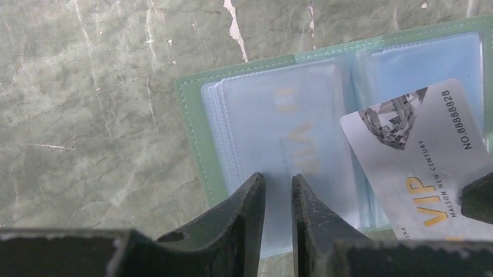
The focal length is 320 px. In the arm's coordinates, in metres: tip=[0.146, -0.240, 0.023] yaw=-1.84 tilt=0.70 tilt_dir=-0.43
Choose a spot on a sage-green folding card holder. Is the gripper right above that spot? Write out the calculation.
Sage-green folding card holder: at (266, 105)
Spot straight below the gripper: (274, 169)
Error right in the picture: about -0.004 m
Error up in the picture: about 0.033 m
Picture right, in the arm's axes = (cos(yaw), sin(yaw)) = (cos(-1.84), sin(-1.84)) = (-0.266, -0.964)
Picture up, in the arm's axes = (-sin(yaw), cos(yaw)) = (0.964, -0.266)
Move = error right * picture right + error up * picture up = -0.004 * (-0.266, -0.964) + 0.033 * (0.964, -0.266) = (0.033, -0.005) m
New position = tip + move = (0.146, -0.240) + (0.033, -0.005) = (0.179, -0.245) m
Length of the move = sqrt(0.033^2 + (-0.005)^2) = 0.033 m
Lined up (within 0.02 m)? 0.033 >= 0.02, so no
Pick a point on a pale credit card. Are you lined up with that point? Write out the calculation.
Pale credit card: at (413, 135)
Spot straight below the gripper: (274, 169)
Error right in the picture: about 0.054 m
Error up in the picture: about 0.024 m
Picture right, in the arm's axes = (cos(yaw), sin(yaw)) = (cos(-1.84), sin(-1.84)) = (-0.266, -0.964)
Picture up, in the arm's axes = (-sin(yaw), cos(yaw)) = (0.964, -0.266)
Move = error right * picture right + error up * picture up = 0.054 * (-0.266, -0.964) + 0.024 * (0.964, -0.266) = (0.009, -0.058) m
New position = tip + move = (0.146, -0.240) + (0.009, -0.058) = (0.155, -0.298) m
Length of the move = sqrt(0.009^2 + (-0.058)^2) = 0.059 m
Lined up (within 0.02 m)? 0.059 >= 0.02, so no
